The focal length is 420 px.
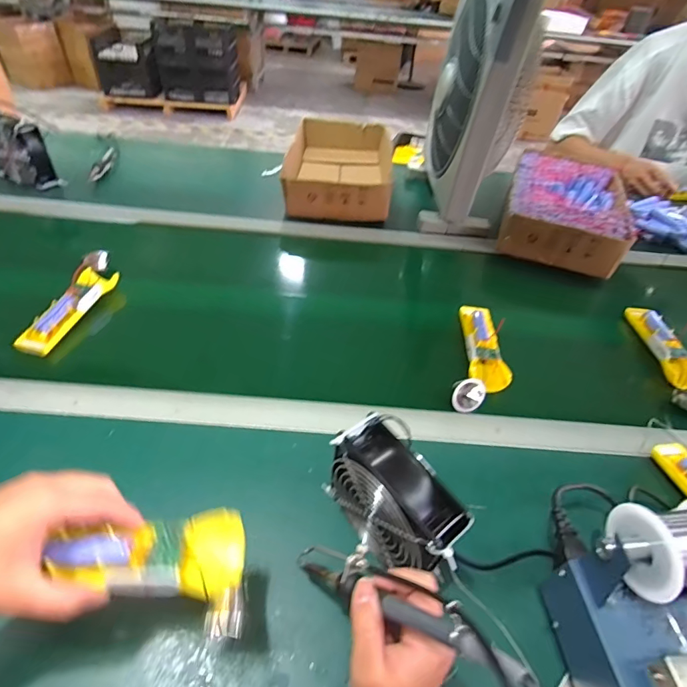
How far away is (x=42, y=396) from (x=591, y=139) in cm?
137.3

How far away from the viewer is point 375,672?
264 mm

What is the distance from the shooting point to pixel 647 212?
873mm

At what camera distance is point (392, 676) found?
265 millimetres

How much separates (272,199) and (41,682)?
943mm

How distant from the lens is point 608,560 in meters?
0.307

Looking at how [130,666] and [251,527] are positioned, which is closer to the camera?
[130,666]

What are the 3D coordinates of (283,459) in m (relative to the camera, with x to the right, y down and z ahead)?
(-0.067, 0.131, 0.467)

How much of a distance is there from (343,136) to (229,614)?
3.510 feet

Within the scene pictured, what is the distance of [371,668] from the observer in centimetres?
26.4

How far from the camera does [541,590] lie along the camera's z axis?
38.3cm

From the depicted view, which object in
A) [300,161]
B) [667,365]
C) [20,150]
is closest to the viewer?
[667,365]

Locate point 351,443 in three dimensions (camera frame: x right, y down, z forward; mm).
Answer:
(7, 88, 364)

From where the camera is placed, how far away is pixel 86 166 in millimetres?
905

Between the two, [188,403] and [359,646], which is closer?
[359,646]

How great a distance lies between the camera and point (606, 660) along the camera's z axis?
302mm

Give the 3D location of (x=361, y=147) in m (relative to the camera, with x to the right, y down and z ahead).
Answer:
(0.047, -0.505, 1.071)

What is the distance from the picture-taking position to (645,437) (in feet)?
1.678

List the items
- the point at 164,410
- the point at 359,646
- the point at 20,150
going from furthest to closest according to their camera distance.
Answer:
1. the point at 20,150
2. the point at 164,410
3. the point at 359,646

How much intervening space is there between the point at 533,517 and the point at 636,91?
1.134 meters

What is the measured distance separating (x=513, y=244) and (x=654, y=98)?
673mm

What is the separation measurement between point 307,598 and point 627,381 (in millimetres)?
577

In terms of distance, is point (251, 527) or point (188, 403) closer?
point (251, 527)
